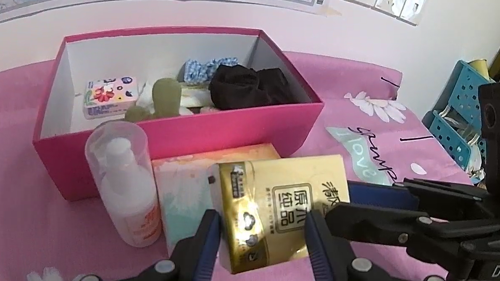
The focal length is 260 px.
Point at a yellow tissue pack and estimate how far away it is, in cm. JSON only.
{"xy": [281, 199], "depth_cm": 11.6}
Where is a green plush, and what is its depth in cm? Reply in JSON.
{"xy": [166, 97], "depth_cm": 21.2}
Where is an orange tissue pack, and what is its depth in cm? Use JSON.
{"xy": [184, 183], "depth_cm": 19.8}
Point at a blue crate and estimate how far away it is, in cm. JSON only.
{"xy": [458, 124], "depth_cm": 71.0}
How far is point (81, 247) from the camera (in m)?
0.181
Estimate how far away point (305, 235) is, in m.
0.111
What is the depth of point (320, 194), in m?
0.124
